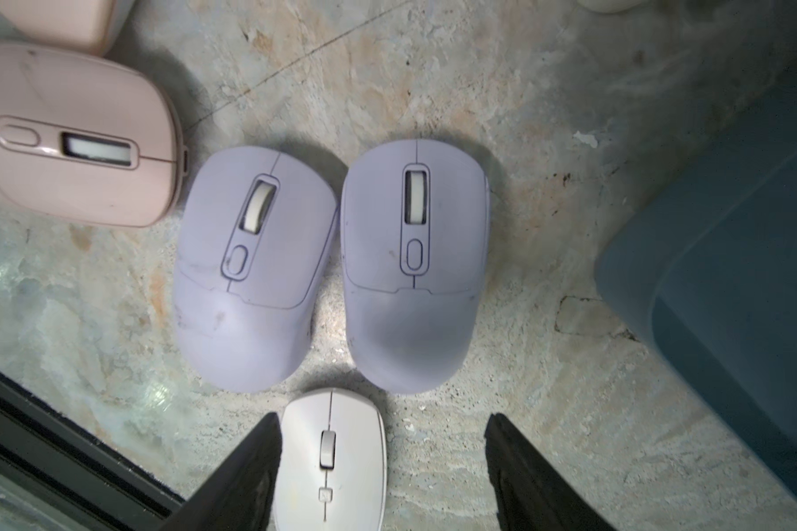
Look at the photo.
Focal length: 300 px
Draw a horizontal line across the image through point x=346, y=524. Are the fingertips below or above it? Above.
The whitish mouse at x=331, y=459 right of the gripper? Nope.
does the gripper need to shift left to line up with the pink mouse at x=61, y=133 Yep.
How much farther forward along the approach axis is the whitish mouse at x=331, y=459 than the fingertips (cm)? 2.7 cm.
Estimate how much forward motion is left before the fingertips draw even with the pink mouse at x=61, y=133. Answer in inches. 1.9 in.
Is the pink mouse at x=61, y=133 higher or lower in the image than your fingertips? Higher.
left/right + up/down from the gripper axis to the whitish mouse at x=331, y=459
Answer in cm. 2.3 cm left, 5.6 cm down.
